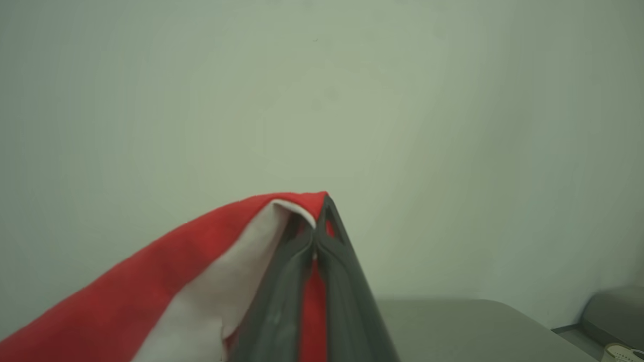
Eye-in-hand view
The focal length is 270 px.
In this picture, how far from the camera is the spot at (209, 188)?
I'd estimate 48.6 centimetres.

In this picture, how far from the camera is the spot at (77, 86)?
I'd estimate 38.1 centimetres.

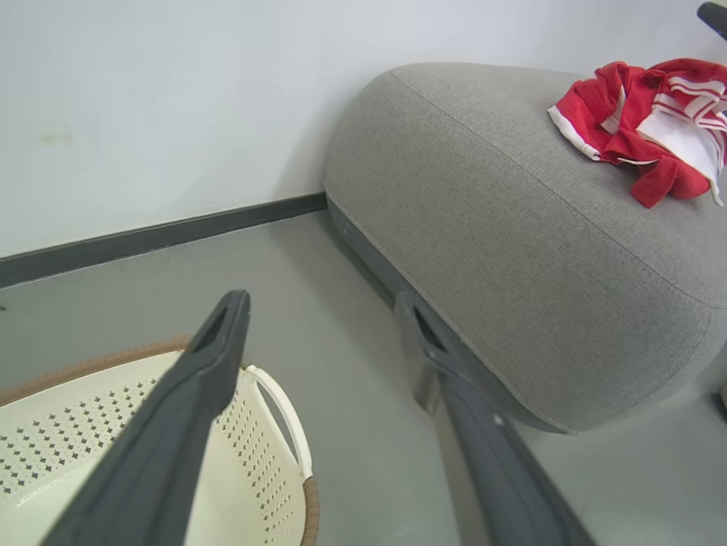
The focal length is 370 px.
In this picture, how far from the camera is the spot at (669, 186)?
I'd estimate 41.5 centimetres.

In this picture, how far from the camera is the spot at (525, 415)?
I'd estimate 48.8 centimetres.

